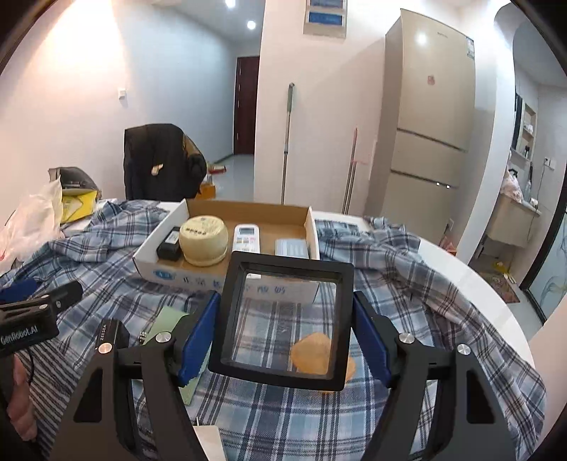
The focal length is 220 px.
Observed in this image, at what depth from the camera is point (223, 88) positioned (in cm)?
313.3

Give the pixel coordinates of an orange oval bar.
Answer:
[312,353]

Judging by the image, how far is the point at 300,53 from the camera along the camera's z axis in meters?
1.174

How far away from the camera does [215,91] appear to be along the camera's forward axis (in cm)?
290.3

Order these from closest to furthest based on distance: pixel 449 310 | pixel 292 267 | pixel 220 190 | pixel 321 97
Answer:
1. pixel 292 267
2. pixel 449 310
3. pixel 321 97
4. pixel 220 190

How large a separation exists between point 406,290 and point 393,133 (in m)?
1.107

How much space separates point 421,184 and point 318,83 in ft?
3.275

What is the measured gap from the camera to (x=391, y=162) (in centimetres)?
107.0

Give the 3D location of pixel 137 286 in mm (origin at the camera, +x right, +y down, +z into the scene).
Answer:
(-194, 67, 240)

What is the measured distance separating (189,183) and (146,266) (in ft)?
4.355

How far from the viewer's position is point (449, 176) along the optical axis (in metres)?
0.990

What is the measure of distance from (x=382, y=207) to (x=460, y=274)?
3.145ft

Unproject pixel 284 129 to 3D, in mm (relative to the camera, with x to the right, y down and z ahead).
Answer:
(18, -803, 1503)

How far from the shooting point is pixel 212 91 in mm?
2806

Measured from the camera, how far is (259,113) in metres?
1.466

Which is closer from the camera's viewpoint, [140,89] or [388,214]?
[388,214]

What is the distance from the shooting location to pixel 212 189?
2238mm

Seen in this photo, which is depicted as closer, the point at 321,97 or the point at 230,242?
the point at 230,242
